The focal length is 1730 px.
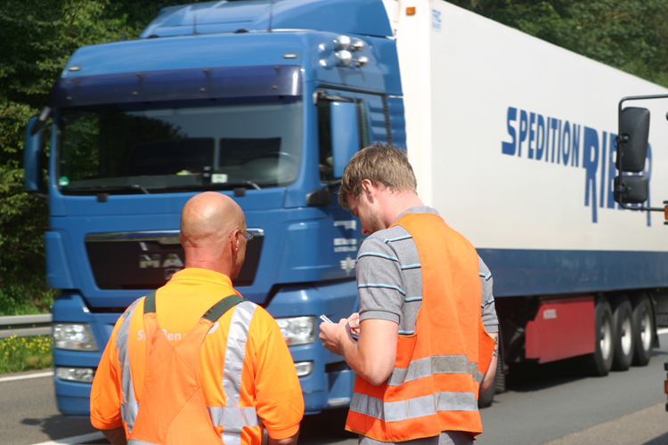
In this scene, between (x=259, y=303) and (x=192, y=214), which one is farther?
(x=259, y=303)

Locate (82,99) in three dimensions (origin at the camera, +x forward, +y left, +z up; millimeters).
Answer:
(13977, 2032, 996)

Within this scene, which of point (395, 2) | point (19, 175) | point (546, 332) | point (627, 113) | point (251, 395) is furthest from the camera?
point (19, 175)

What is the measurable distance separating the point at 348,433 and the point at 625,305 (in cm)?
999

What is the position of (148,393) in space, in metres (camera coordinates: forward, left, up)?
(4.99, 0.54, -0.49)

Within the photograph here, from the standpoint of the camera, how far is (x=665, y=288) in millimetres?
27781

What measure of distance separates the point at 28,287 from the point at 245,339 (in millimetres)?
30789

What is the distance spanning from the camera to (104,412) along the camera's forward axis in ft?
17.8

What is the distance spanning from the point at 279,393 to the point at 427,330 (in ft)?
2.34

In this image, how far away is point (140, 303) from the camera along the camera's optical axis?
5242mm

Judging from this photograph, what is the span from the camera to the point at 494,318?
6.31 metres

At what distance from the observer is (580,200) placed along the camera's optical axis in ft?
67.1

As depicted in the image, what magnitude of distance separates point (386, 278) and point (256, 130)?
7.78 meters

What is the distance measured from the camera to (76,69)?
14.2 metres

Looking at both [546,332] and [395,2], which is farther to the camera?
[546,332]

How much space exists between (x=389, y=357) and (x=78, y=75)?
362 inches

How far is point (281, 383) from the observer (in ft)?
16.4

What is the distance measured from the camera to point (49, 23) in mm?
33219

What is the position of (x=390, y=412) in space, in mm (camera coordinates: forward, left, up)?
(5465, -179, -600)

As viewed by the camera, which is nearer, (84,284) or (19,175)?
(84,284)

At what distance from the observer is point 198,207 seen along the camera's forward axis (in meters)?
5.29

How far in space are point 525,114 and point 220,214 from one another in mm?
13084

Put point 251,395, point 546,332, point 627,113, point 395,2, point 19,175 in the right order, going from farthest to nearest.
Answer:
point 19,175, point 546,332, point 395,2, point 627,113, point 251,395
